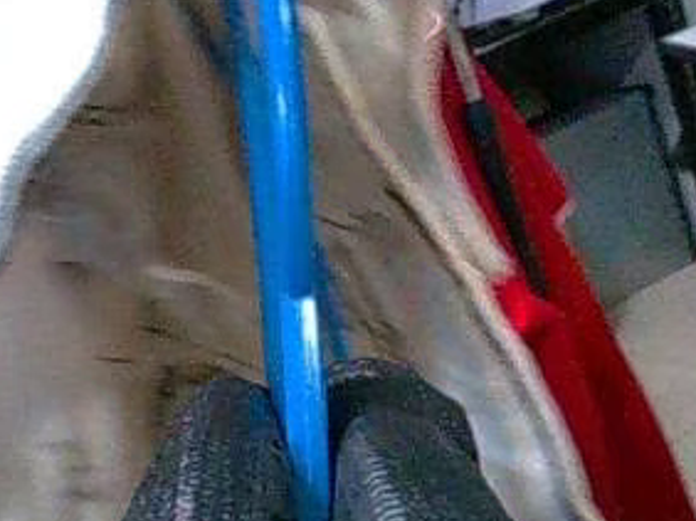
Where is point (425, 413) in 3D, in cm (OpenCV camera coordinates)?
(0.6, 1.3, 8.5)

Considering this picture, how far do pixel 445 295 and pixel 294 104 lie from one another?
0.224 ft

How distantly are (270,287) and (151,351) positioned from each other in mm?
63

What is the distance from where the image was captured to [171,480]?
70 millimetres

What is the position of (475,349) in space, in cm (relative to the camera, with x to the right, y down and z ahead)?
(1.9, 1.4, 15.7)

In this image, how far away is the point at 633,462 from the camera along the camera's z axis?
3.320 ft

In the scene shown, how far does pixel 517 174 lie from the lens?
97.8 cm

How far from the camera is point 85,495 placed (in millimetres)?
129

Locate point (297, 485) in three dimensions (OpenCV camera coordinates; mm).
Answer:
(-4, 17, 76)

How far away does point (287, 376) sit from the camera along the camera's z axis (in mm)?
82

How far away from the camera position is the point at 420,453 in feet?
0.25

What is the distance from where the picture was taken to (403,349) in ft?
0.53

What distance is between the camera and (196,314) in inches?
6.00

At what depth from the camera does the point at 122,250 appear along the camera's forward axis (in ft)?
0.47
